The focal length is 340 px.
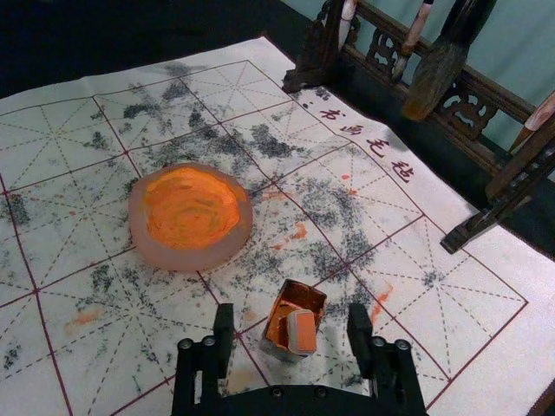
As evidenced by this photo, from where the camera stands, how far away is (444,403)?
20.9cm

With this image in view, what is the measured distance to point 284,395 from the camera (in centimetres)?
10.3

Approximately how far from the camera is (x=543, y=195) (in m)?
0.335

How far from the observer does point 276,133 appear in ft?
1.165

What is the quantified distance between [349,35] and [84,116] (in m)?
0.302

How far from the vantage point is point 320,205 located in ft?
0.959

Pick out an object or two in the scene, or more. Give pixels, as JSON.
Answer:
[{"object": "orange-ended block", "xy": [303, 333]}]

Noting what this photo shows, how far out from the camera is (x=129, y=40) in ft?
1.446

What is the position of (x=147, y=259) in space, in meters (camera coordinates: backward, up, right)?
(-0.247, -0.037, -0.092)

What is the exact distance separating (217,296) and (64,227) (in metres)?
0.131

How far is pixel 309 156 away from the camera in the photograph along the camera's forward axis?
333 millimetres

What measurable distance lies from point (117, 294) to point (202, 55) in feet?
1.086

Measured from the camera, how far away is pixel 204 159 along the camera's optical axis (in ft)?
1.054

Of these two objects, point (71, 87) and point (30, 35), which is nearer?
point (71, 87)

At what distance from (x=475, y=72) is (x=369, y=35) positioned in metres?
0.212

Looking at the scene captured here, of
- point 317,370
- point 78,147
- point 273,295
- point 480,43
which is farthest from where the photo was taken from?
point 480,43

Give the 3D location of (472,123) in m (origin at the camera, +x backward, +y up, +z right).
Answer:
(-0.285, 0.071, 0.166)

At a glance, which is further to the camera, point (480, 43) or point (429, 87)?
point (480, 43)
